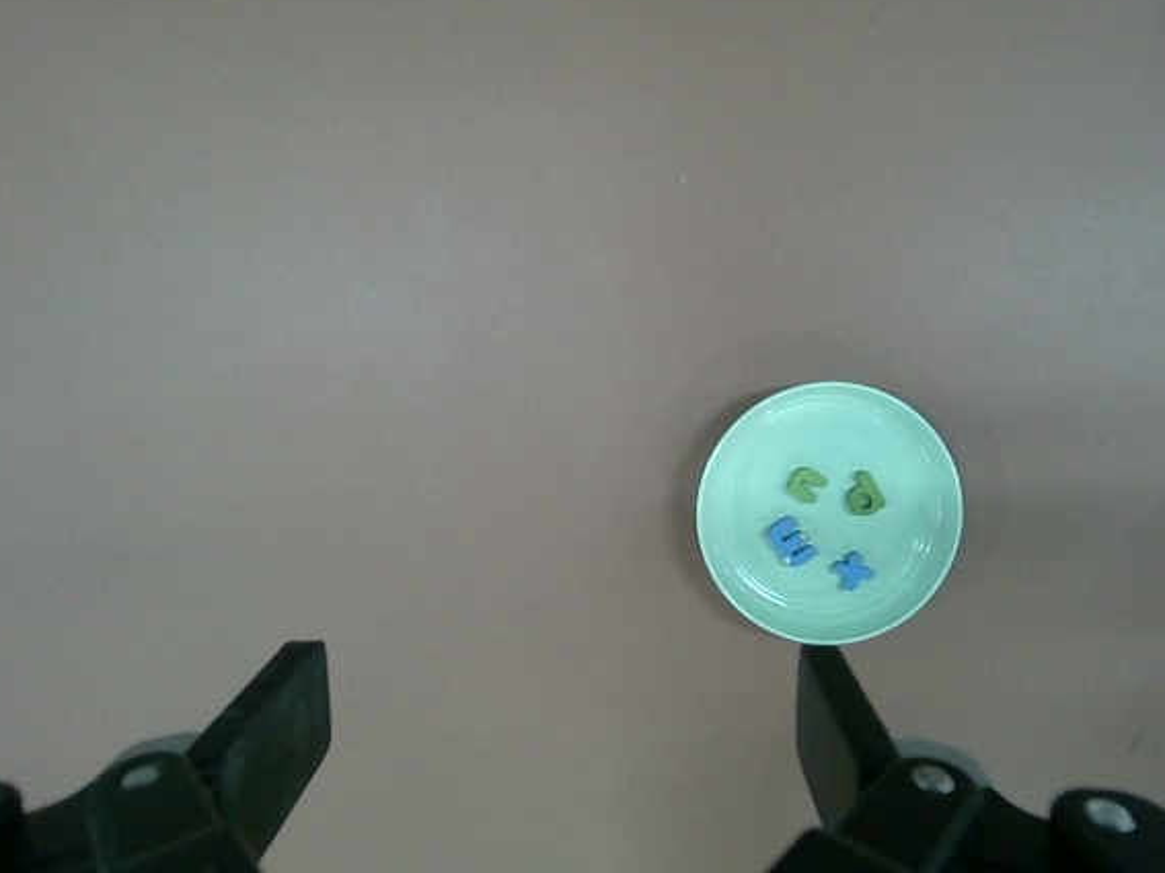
the green plate physical width (inches) = 7.8
